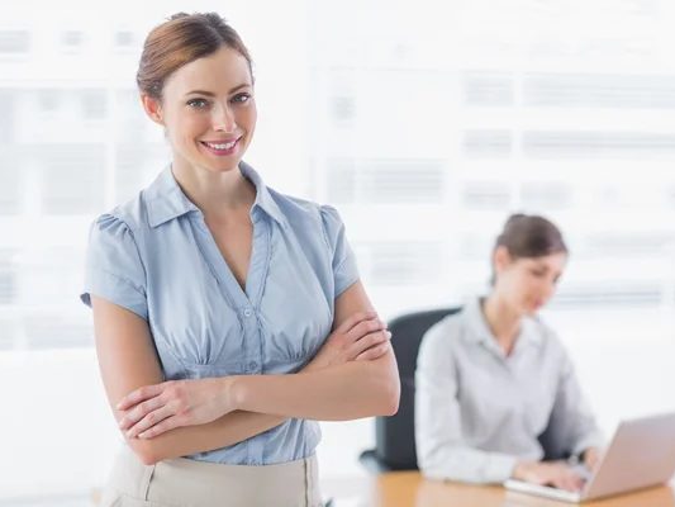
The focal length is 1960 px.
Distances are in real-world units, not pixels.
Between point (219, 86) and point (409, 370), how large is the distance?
10.4 ft

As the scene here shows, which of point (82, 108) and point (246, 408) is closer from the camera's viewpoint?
point (246, 408)

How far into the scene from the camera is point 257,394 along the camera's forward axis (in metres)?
3.18

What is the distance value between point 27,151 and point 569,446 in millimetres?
2543

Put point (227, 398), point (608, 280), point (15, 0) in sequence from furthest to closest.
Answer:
1. point (608, 280)
2. point (15, 0)
3. point (227, 398)

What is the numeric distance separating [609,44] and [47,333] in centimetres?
303

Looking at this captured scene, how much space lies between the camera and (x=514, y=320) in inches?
250

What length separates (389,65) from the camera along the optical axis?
27.8 ft

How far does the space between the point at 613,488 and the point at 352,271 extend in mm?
1905

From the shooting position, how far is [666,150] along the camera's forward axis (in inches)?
370

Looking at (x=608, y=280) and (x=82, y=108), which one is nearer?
(x=82, y=108)

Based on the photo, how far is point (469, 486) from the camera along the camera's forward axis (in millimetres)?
5436

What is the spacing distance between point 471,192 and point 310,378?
18.4 feet

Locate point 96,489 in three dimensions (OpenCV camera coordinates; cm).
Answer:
(-61, 60, 498)

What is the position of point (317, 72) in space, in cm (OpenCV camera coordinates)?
(-9, -77, 832)

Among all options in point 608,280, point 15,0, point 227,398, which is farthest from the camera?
point 608,280

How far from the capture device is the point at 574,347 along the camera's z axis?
9245 millimetres

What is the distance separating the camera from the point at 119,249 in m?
3.26

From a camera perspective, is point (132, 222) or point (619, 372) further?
point (619, 372)

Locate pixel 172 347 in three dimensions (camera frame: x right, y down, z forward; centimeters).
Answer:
(-27, 16, 324)

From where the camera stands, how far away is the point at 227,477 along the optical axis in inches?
127

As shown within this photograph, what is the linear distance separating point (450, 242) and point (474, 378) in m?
2.63

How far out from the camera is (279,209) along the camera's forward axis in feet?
11.5
